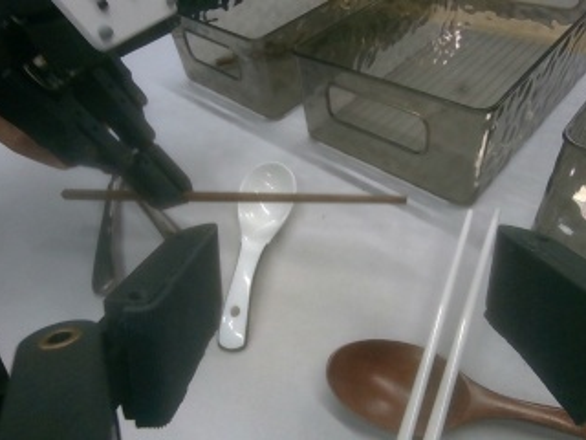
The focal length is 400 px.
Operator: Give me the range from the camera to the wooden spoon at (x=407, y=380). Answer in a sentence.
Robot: From the lens, the wooden spoon at (x=407, y=380) is about 18.1 centimetres away.
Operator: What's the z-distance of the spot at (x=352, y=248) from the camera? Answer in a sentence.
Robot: From where the picture was taken, the spot at (x=352, y=248) is about 25.5 centimetres away.
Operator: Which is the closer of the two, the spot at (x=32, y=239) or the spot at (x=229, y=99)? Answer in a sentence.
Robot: Comparing the spot at (x=32, y=239) and the spot at (x=229, y=99), the smaller distance from the camera belongs to the spot at (x=32, y=239).
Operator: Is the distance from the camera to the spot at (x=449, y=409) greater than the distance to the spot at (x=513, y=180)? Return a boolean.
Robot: false
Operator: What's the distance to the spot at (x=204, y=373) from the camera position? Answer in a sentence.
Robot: The spot at (x=204, y=373) appears at a camera distance of 21.8 centimetres.
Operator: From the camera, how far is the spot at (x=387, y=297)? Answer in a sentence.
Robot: From the lens, the spot at (x=387, y=297) is about 22.8 centimetres away.
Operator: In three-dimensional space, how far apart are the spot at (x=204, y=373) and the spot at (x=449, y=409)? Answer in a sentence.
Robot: The spot at (x=204, y=373) and the spot at (x=449, y=409) are 12.6 centimetres apart.
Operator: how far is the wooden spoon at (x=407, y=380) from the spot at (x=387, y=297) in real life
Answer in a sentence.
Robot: The wooden spoon at (x=407, y=380) lies at a distance from the spot at (x=387, y=297) of about 5.5 centimetres.
